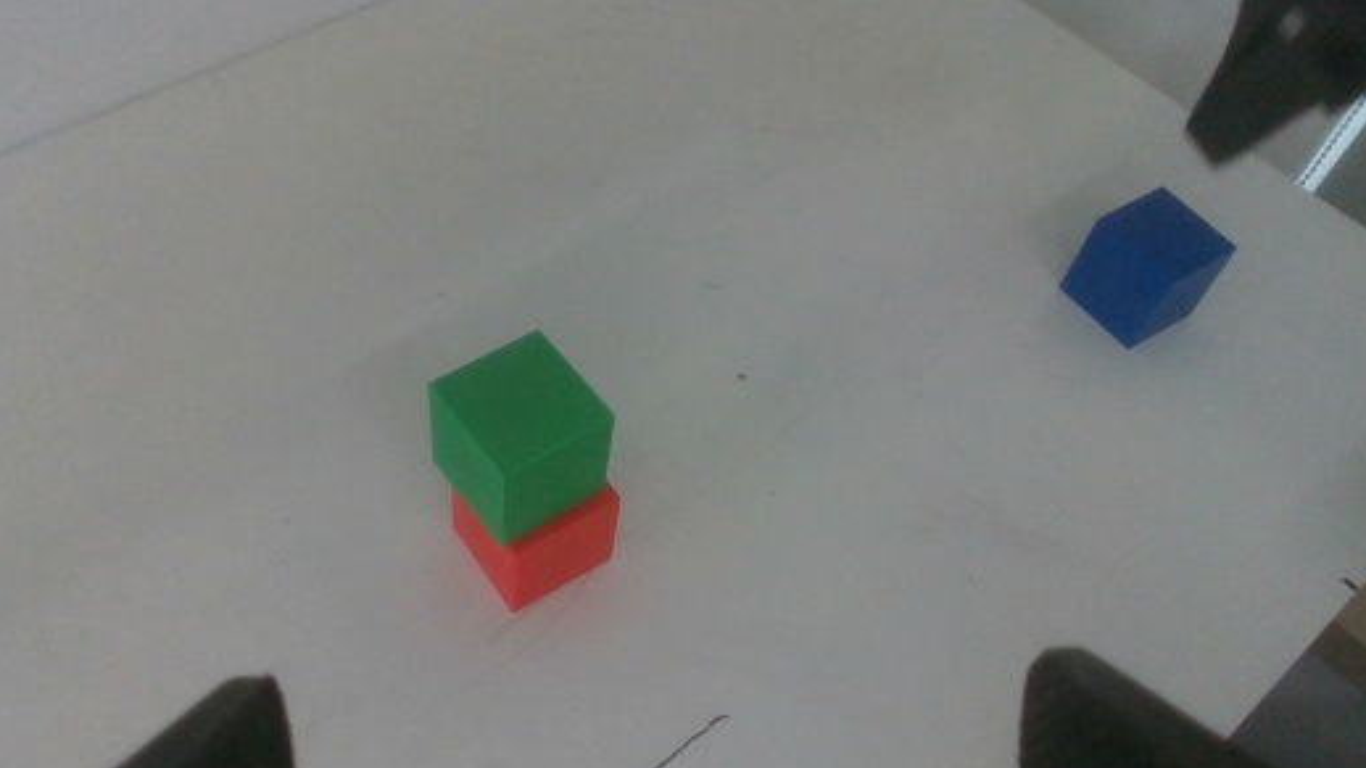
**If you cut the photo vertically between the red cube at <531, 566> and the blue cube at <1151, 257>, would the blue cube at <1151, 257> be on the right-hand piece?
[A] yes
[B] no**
[A] yes

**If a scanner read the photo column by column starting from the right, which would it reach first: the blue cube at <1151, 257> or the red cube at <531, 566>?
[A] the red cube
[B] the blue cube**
[B] the blue cube

